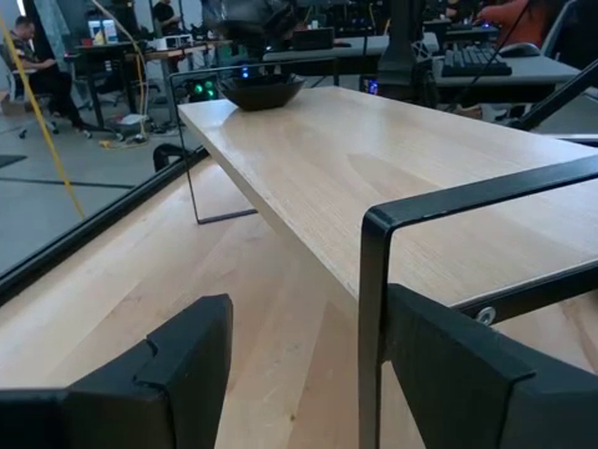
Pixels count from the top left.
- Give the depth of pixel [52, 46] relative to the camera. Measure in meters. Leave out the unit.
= 3.380
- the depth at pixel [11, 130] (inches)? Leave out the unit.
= 165.6
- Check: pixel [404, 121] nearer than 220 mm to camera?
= No.
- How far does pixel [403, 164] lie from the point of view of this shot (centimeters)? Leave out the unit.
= 25.4
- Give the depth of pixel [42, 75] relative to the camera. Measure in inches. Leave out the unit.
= 135.1
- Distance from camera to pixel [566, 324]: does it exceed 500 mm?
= No.
